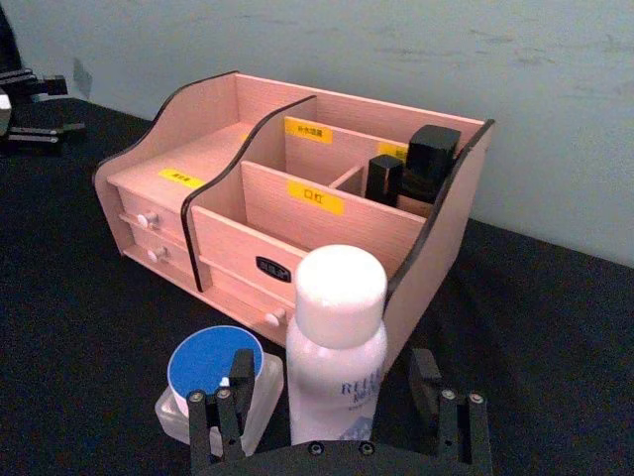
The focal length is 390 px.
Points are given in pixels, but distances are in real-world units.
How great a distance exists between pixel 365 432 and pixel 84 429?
17.9cm

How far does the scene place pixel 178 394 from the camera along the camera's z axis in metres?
0.204

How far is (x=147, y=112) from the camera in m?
0.693

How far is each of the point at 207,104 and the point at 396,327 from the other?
0.984 feet

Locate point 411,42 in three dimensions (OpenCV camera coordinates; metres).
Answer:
(0.099, -0.200, 0.396)

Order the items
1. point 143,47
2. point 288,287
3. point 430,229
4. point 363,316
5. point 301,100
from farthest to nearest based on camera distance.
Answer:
point 143,47
point 301,100
point 288,287
point 430,229
point 363,316

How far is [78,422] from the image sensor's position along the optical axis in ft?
0.810

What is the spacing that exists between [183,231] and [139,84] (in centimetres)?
49.3

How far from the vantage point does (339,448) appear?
10.4 centimetres

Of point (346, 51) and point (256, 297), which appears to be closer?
point (256, 297)

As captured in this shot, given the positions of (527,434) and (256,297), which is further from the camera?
(256,297)

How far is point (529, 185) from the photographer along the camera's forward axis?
0.404 m

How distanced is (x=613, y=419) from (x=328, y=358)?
8.93 inches

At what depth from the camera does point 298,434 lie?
188 millimetres

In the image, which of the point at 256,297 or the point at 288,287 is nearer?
the point at 288,287

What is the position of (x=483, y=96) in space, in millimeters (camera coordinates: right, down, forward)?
(168, -141, 385)

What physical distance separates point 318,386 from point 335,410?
1.7cm

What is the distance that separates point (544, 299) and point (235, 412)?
30.8cm

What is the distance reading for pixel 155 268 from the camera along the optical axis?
359mm

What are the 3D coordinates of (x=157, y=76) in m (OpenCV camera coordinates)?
(-0.256, -0.263, 0.631)

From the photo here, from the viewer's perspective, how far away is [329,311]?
0.456 ft

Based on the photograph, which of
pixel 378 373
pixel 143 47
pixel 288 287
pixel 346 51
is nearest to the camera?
pixel 378 373

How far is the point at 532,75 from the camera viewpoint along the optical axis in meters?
0.354
